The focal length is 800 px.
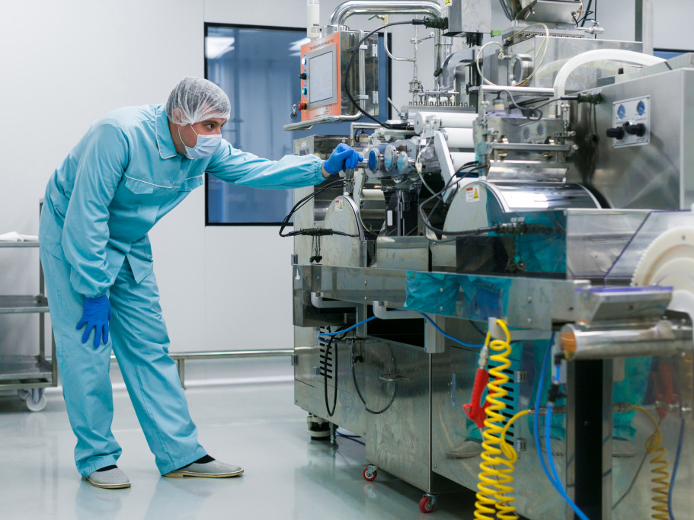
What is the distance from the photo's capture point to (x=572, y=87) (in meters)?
2.12

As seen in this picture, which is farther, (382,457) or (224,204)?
(224,204)

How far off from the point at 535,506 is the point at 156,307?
1.54 metres

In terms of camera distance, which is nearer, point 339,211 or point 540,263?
point 540,263

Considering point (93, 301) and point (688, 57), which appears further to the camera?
point (93, 301)

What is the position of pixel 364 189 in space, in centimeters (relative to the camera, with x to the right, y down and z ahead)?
(6, -23, 263)

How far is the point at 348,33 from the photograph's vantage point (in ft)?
9.84

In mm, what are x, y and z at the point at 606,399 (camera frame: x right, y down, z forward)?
(525, 282, 1617)

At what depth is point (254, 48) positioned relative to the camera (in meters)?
4.93

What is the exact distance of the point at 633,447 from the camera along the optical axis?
62.4 inches

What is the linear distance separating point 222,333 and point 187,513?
7.83 feet

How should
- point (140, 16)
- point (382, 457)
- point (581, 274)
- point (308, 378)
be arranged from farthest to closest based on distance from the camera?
point (140, 16) → point (308, 378) → point (382, 457) → point (581, 274)

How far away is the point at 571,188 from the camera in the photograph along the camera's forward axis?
1.93m

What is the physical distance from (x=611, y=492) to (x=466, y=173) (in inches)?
33.3

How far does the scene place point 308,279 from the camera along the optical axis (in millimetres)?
2951

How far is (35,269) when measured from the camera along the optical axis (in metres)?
4.39

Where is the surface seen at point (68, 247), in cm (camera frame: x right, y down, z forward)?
(-90, -4, 262)

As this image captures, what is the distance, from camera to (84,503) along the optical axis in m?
2.53

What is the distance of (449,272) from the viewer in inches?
77.9

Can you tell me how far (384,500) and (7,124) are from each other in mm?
3059

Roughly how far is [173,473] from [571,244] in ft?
6.00

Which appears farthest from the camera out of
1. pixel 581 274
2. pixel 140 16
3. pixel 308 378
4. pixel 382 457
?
pixel 140 16

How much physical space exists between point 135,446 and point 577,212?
92.0 inches
